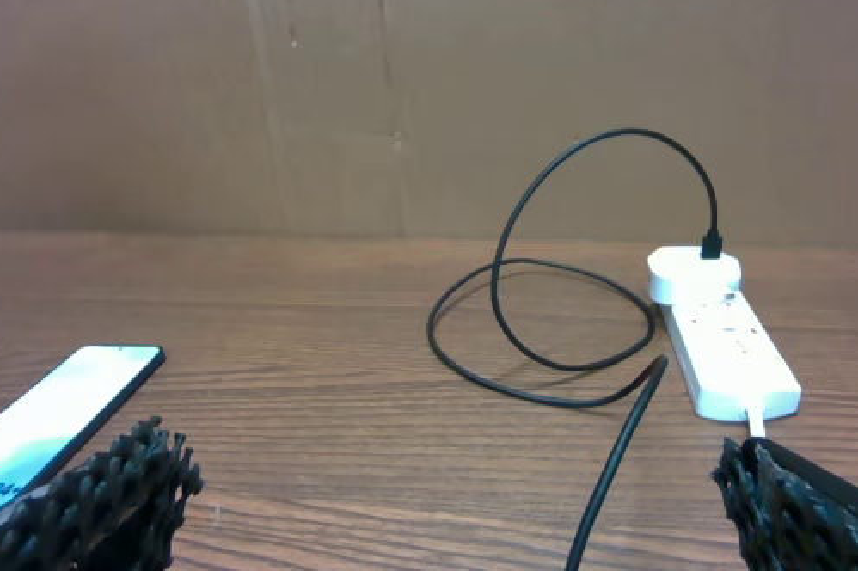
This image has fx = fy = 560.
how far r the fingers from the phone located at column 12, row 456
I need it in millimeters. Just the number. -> 395
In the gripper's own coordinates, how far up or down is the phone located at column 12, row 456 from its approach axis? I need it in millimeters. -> 189 down
